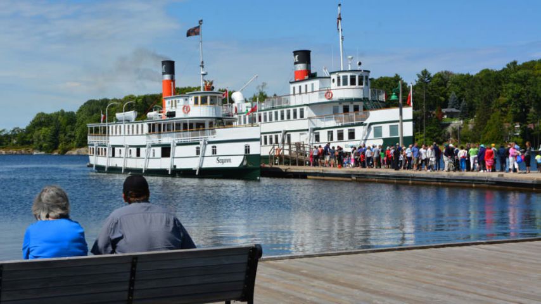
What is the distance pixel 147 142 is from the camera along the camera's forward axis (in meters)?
54.1

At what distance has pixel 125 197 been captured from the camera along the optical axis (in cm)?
588

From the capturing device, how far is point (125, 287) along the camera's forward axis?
17.6ft

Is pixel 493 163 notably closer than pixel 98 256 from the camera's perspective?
No

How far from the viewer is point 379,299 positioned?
7387 millimetres

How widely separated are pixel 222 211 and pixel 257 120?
119ft

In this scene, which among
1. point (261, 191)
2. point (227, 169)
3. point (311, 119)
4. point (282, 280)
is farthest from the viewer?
point (311, 119)

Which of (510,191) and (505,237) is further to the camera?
(510,191)

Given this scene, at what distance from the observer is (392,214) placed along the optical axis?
79.8 feet

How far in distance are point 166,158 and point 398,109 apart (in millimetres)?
19258

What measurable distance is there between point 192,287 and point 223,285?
1.05 feet

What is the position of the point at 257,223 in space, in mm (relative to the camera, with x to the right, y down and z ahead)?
(-455, 2520, 22031)

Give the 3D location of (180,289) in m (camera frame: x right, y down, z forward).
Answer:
(-0.81, 1.23, 5.63)

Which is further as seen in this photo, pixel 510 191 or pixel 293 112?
pixel 293 112

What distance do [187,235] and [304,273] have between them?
328cm

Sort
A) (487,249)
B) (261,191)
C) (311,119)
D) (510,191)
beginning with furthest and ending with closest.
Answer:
(311,119), (261,191), (510,191), (487,249)

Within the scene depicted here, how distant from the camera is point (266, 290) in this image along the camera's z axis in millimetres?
7867

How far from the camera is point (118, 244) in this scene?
577 centimetres

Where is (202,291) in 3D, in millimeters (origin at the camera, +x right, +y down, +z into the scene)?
(-623, 1278, 5754)

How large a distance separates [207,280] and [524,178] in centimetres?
2980

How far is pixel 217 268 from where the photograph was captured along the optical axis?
5719 mm

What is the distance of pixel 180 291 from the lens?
5.64 metres

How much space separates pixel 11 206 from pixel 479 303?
1163 inches
